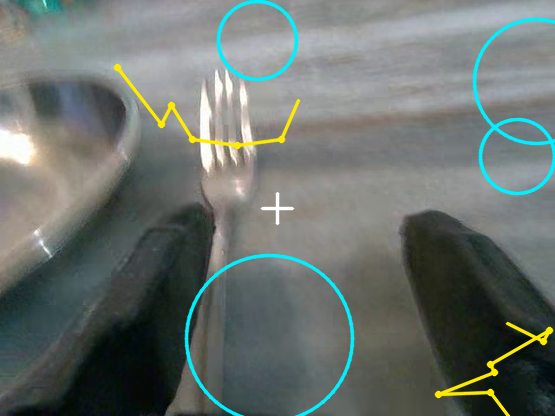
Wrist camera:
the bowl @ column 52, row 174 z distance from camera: 0.142m
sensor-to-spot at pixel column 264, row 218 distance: 0.116m
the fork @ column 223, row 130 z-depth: 0.150m
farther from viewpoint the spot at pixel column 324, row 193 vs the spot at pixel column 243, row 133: the spot at pixel column 243, row 133
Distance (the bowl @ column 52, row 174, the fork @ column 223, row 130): 0.072m
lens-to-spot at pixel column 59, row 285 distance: 0.102m
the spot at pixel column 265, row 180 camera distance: 0.128m
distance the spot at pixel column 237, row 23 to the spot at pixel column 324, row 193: 0.177m
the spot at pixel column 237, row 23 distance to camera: 0.242m
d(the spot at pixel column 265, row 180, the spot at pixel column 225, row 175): 0.016m
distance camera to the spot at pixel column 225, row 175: 0.131m
